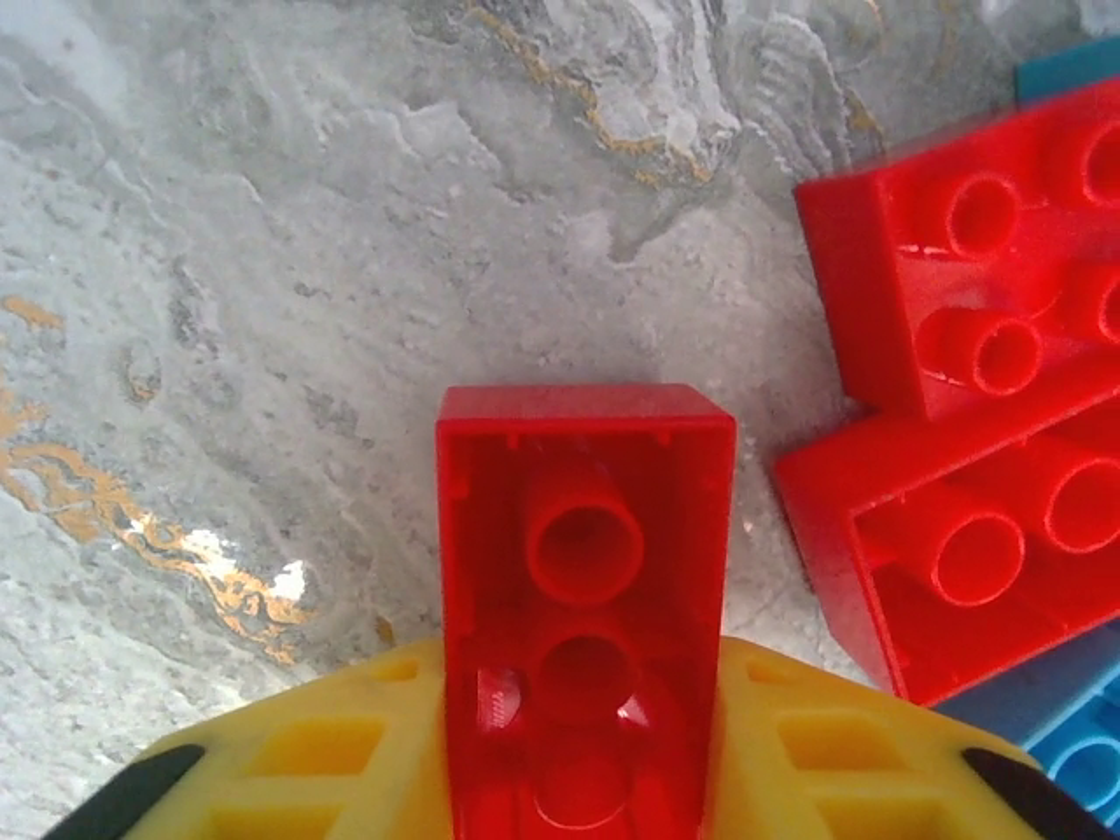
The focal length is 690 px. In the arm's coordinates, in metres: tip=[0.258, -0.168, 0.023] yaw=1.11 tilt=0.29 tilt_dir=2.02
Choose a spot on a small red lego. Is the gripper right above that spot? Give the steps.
Small red lego: at (585, 494)
Going straight down, the gripper lands at: (578, 679)
Gap right in the picture ≈ -0.001 m
Gap up in the picture ≈ 0.032 m
Picture right, in the arm's axes = (cos(yaw), sin(yaw)) = (cos(1.11), sin(1.11)) = (0.445, 0.896)
Picture up, in the arm's axes = (-sin(yaw), cos(yaw)) = (-0.896, 0.445)
Move = gap right × picture right + gap up × picture up = -0.001 × (0.445, 0.896) + 0.032 × (-0.896, 0.445) = (-0.029, 0.013) m
Target = tip + move = (0.258, -0.168) + (-0.029, 0.013) = (0.229, -0.155) m
Length of the move = √((-0.029)² + 0.013²) = 0.032 m
Lined up (within 0.02 m)? 0.032 ≥ 0.02, so no
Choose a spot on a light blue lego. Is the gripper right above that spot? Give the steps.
Light blue lego: at (1082, 65)
Going straight down, the gripper lands at: (578, 679)
Gap right in the picture ≈ 0.065 m
Gap up in the picture ≈ 0.079 m
Picture right, in the arm's axes = (cos(yaw), sin(yaw)) = (cos(1.11), sin(1.11)) = (0.445, 0.896)
Picture up, in the arm's axes = (-sin(yaw), cos(yaw)) = (-0.896, 0.445)
Move = gap right × picture right + gap up × picture up = 0.065 × (0.445, 0.896) + 0.079 × (-0.896, 0.445) = (-0.042, 0.093) m
Target = tip + move = (0.258, -0.168) + (-0.042, 0.093) = (0.216, -0.075) m
Length of the move = √((-0.042)² + 0.093²) = 0.102 m
Lined up (within 0.02 m)? 0.102 ≥ 0.02, so no
